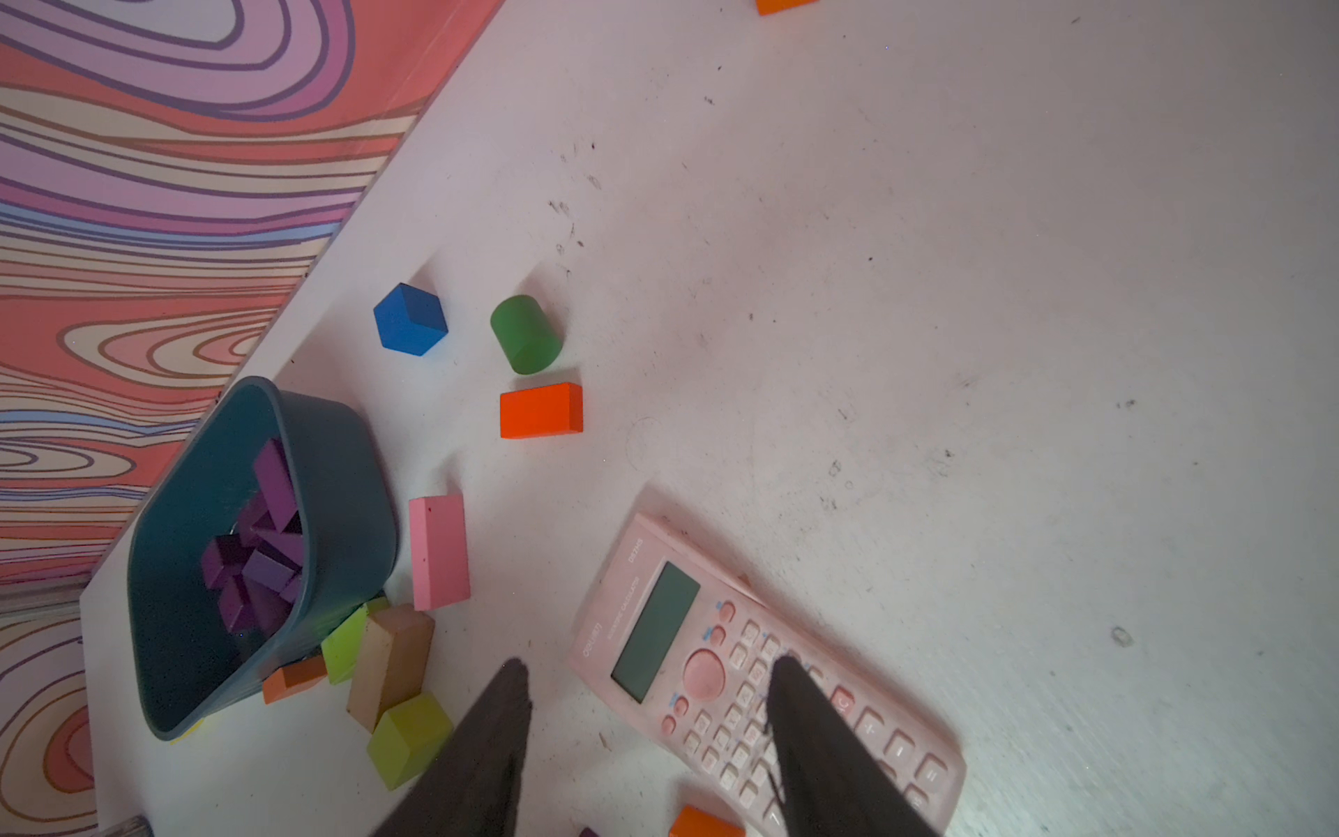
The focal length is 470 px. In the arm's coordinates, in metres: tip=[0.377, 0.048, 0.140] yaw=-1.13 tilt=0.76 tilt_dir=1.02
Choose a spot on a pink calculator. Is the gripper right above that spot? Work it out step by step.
Pink calculator: pixel (676, 646)
Spot straight below the gripper: (784, 580)
Offset right in the image ≈ -0.047 m
Offset up in the image ≈ -0.029 m
Image right, in the arm's axes = (cos(yaw), sin(yaw)) = (cos(-1.13), sin(-1.13)) = (0.427, -0.904)
Image up, in the arm's axes = (-sin(yaw), cos(yaw)) = (0.904, 0.427)
Move = offset right · image right + offset up · image up = -0.047 · (0.427, -0.904) + (-0.029) · (0.904, 0.427) = (-0.046, 0.030) m
Goal = tip + move = (0.377, 0.048) + (-0.046, 0.030) = (0.331, 0.078) m
Distance to move = √((-0.046)² + 0.030²) = 0.055 m
Lined up (within 0.02 m)? 0.055 ≥ 0.02, so no
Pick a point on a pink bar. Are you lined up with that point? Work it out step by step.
Pink bar: pixel (434, 513)
Spot straight below the gripper: (784, 580)
Offset right in the image ≈ -0.202 m
Offset up in the image ≈ 0.024 m
Image right, in the arm's axes = (cos(yaw), sin(yaw)) = (cos(-1.13), sin(-1.13)) = (0.427, -0.904)
Image up, in the arm's axes = (-sin(yaw), cos(yaw)) = (0.904, 0.427)
Move = offset right · image right + offset up · image up = -0.202 · (0.427, -0.904) + 0.024 · (0.904, 0.427) = (-0.065, 0.193) m
Goal = tip + move = (0.377, 0.048) + (-0.065, 0.193) = (0.312, 0.241) m
Distance to move = √((-0.065)² + 0.193²) = 0.204 m
Lined up (within 0.02 m)? 0.204 ≥ 0.02, so no
